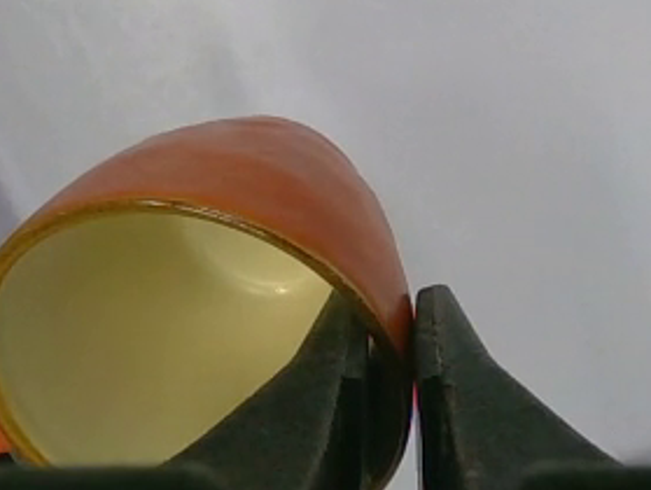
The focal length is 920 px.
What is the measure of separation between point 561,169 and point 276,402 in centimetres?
16.5

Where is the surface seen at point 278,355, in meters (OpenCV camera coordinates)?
(-0.009, 0.021, 0.176)

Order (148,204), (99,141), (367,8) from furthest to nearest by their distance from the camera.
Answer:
(99,141) > (367,8) > (148,204)

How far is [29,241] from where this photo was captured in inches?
5.02

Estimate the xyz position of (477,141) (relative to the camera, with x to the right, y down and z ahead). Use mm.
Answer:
(40, -28, 240)

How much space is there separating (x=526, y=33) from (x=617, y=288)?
0.08 m

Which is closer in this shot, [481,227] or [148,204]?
[148,204]

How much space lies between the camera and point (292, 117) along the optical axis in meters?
0.24

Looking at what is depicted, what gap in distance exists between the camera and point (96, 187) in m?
0.13

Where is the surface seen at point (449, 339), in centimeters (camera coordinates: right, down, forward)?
(1.6, 1.2, 11.5)

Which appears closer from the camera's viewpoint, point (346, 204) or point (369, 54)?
point (346, 204)

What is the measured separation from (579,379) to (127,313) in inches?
6.20

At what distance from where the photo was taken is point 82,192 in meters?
0.13

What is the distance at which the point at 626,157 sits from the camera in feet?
0.78

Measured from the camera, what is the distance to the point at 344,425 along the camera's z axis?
9.2cm

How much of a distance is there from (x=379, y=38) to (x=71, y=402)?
0.400ft

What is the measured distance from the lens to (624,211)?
246 mm

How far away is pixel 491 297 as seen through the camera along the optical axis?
0.26 m

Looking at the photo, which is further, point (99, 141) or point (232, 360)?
point (99, 141)

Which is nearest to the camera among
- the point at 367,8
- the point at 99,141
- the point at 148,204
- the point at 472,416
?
the point at 472,416

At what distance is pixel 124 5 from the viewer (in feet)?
0.76

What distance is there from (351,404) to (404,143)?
0.15 metres
